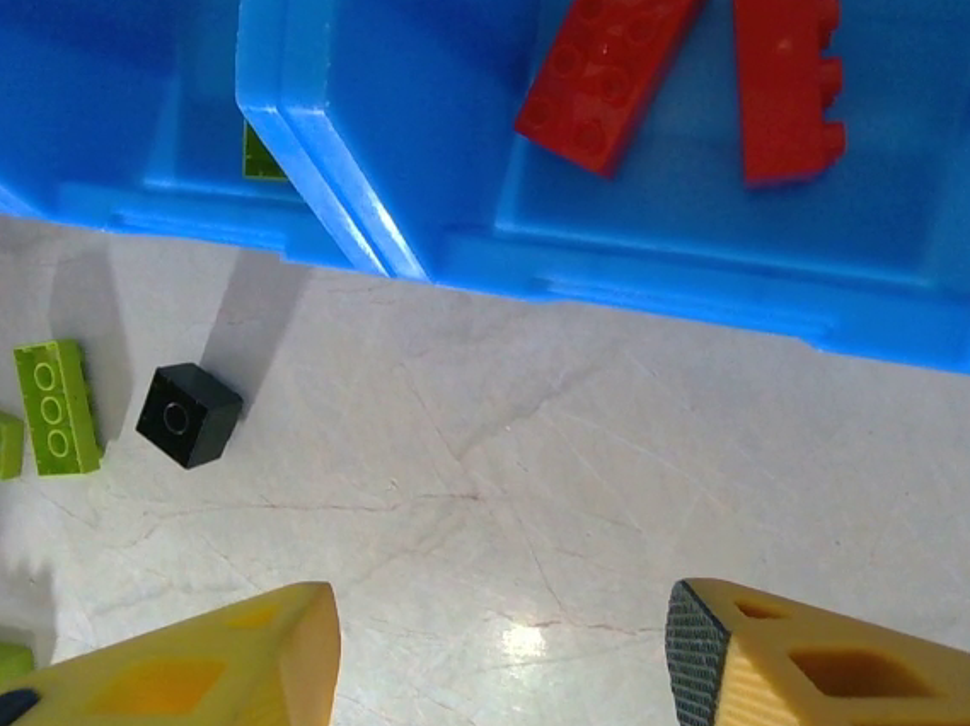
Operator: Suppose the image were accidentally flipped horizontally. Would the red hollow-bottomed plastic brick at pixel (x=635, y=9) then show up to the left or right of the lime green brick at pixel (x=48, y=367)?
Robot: Left.
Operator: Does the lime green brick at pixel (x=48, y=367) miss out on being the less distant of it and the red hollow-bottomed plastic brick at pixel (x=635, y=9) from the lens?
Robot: Yes.
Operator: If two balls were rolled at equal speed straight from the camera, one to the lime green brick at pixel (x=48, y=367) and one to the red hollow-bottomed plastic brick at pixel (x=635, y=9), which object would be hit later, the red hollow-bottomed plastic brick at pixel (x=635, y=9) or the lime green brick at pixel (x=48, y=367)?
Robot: The lime green brick.
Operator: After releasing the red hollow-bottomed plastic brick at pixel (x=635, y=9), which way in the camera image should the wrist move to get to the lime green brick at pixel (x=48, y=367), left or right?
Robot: Left.
